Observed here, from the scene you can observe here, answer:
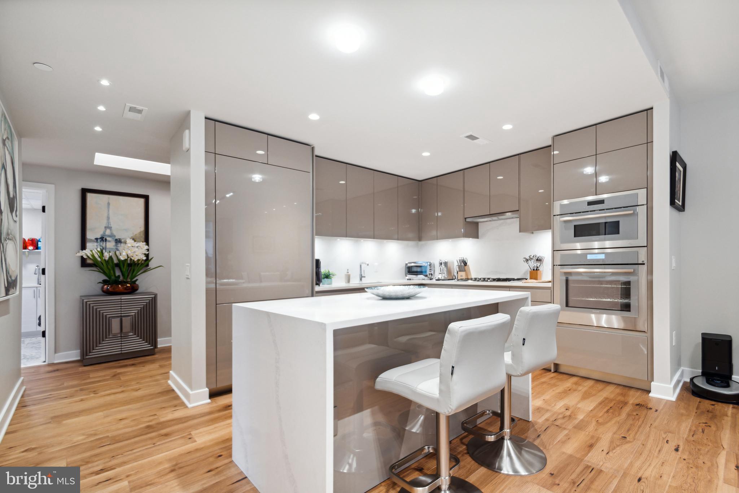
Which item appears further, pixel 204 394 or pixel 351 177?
pixel 351 177

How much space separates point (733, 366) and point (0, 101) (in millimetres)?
6097

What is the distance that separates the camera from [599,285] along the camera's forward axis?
11.1 ft

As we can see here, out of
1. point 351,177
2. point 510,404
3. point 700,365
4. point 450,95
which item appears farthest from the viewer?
point 351,177

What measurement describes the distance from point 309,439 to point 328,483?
17 centimetres

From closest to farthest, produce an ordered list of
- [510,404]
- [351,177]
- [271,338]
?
[271,338] → [510,404] → [351,177]

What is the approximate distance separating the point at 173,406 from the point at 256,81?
8.61 ft

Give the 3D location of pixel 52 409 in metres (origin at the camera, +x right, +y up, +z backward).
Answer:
(-2.58, -1.32, -2.95)

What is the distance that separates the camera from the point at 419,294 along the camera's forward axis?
2.38 m

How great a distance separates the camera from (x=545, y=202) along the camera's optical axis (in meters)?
4.00

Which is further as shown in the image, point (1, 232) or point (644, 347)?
point (644, 347)

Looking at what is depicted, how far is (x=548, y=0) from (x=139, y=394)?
4.14 m

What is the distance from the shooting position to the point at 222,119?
10.4 feet

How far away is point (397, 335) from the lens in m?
2.02

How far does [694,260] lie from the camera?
3.34m

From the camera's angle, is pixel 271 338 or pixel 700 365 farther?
pixel 700 365

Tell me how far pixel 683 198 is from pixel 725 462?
2289 mm

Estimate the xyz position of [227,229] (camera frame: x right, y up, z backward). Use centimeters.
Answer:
(-126, 15, -320)

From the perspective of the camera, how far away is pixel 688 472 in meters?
1.94

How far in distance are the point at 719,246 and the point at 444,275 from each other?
3030 millimetres

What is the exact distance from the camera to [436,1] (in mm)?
1773

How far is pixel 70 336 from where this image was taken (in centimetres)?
457

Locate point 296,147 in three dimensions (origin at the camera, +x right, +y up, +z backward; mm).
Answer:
(-752, 1027, -3752)
